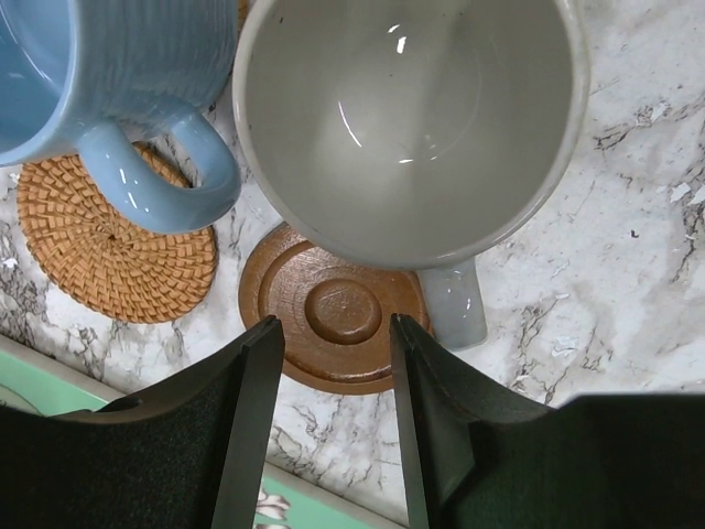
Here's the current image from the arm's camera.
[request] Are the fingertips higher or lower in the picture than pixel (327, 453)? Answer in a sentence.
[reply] In the picture, the fingertips appear higher than pixel (327, 453).
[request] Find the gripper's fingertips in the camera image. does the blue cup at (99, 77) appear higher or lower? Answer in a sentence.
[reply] The blue cup at (99, 77) is higher in the camera image.
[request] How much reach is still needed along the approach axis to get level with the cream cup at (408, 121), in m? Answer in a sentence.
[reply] Along where the gripper points, the separation between its tips and the cream cup at (408, 121) is 0.079 meters.
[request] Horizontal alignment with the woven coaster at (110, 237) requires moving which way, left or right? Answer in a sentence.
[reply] Relative to the end effector, the woven coaster at (110, 237) falls on the left.
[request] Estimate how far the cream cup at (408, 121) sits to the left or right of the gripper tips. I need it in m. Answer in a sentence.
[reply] The lateral shift required before the jaws line up with the cream cup at (408, 121) is 0.029 meters right.
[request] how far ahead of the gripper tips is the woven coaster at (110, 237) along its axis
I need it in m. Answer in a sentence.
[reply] Moving straight along its axis, the tool tip reaches the level of the woven coaster at (110, 237) after 0.077 meters.
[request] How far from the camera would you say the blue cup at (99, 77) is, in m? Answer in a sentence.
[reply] From the lens, the blue cup at (99, 77) is about 0.108 meters away.
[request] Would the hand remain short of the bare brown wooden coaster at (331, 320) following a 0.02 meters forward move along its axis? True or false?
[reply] True.
